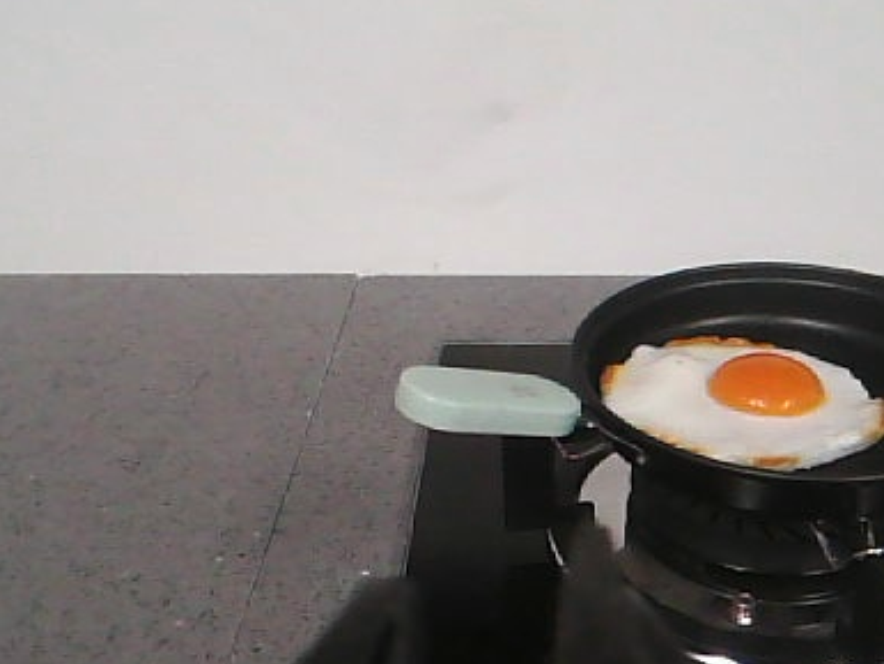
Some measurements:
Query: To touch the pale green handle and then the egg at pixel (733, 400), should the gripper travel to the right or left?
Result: Right
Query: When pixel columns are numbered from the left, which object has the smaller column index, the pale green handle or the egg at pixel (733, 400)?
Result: The pale green handle
